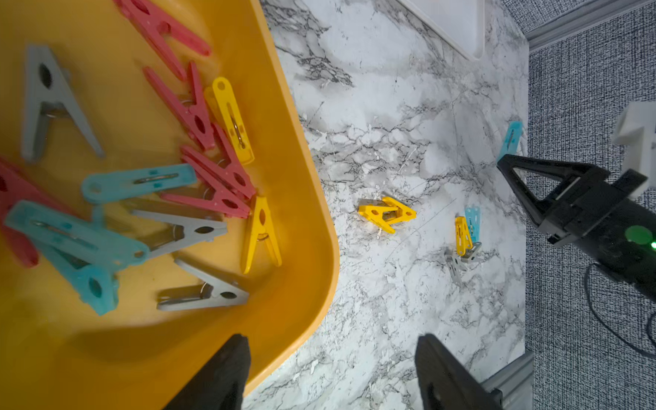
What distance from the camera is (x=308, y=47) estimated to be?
0.227 metres

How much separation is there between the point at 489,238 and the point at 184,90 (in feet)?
1.638

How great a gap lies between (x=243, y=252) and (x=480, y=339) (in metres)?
0.444

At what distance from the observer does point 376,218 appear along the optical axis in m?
0.263

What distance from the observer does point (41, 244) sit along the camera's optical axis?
0.399 feet

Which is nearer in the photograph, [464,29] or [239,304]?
[239,304]

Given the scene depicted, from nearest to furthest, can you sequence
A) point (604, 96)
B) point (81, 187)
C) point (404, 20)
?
point (81, 187) < point (404, 20) < point (604, 96)

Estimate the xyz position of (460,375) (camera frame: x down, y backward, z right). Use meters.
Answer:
(0.046, -0.071, 0.038)

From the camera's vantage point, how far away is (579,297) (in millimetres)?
525

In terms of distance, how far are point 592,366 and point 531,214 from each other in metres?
0.504

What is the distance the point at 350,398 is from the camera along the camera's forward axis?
10.00 inches

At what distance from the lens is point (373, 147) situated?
277mm

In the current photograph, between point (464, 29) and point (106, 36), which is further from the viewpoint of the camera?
point (464, 29)

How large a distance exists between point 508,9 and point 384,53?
1.655 ft

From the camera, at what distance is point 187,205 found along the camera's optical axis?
164mm

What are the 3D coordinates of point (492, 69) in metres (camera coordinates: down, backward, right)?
(-0.239, -0.466, 0.307)

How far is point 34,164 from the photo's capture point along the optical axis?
12.6 cm

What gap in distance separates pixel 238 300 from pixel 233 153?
98 mm

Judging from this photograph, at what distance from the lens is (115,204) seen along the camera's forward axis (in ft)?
0.475

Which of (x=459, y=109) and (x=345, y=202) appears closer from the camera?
(x=345, y=202)

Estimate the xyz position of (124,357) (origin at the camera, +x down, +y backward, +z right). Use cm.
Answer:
(8.5, -14.7, -12.1)

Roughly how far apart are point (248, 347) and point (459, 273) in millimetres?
357

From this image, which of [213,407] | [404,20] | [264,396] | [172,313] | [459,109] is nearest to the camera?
[213,407]
